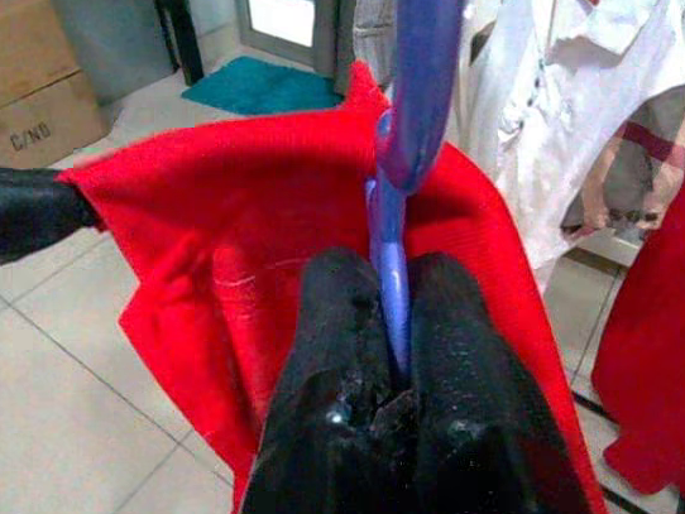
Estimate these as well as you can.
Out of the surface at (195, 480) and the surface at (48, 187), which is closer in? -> The surface at (48, 187)
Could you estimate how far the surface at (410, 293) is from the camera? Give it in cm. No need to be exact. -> Roughly 8 centimetres
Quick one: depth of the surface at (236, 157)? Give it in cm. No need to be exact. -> Roughly 11 centimetres
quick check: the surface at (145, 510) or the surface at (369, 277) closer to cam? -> The surface at (369, 277)
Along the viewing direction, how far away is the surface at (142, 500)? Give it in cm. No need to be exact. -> Roughly 88 centimetres
